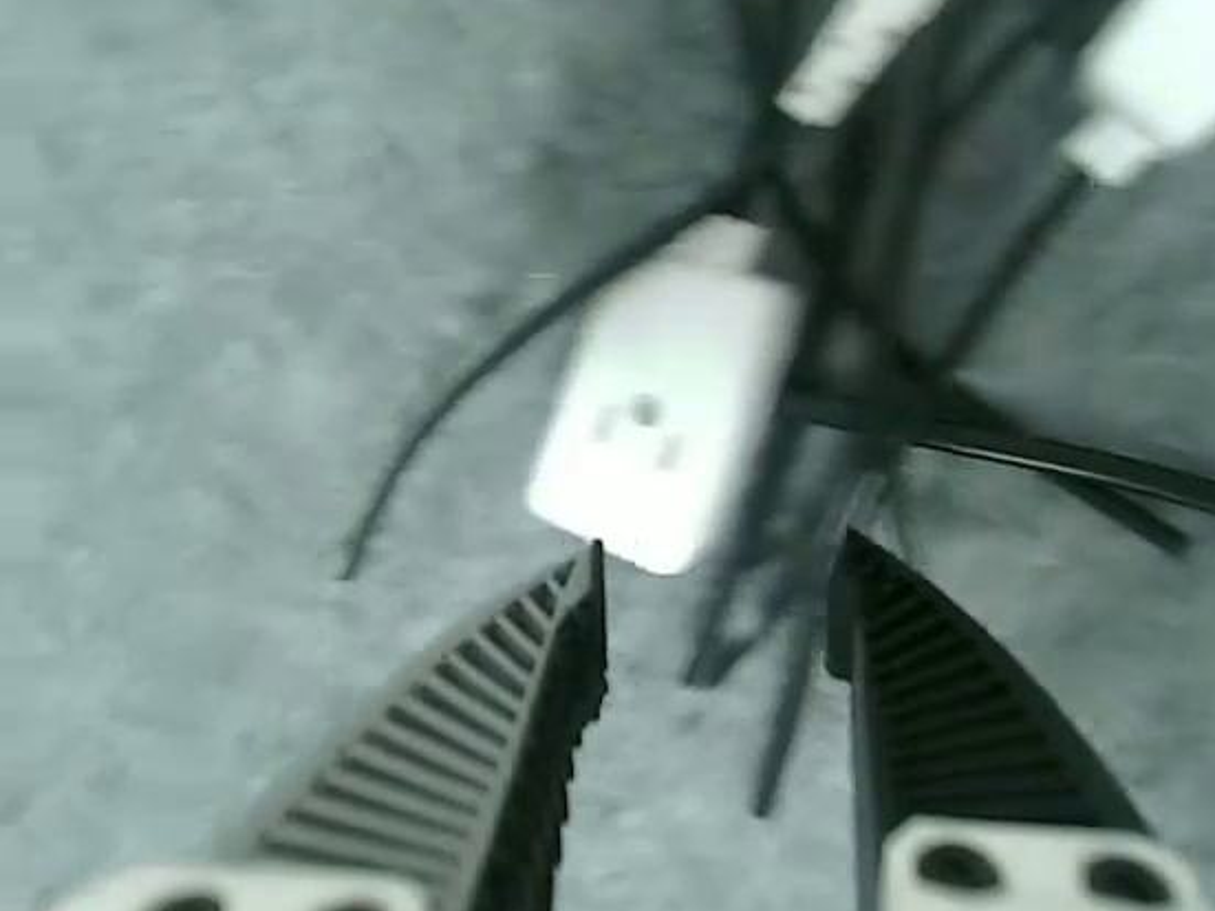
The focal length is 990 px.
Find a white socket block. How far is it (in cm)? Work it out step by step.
Location: (662, 429)
Edge pixels: (613, 547), (729, 218)
Size in pixels = sqrt((729 - 613)^2 + (547 - 218)^2) = 349 px
True size: about 5.7 cm
Depth = focal length * true size / size in pixels = 990 * 5.7 / 349 = 16.2 cm
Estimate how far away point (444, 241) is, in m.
0.188
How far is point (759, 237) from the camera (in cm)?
16.5
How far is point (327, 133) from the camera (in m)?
0.190
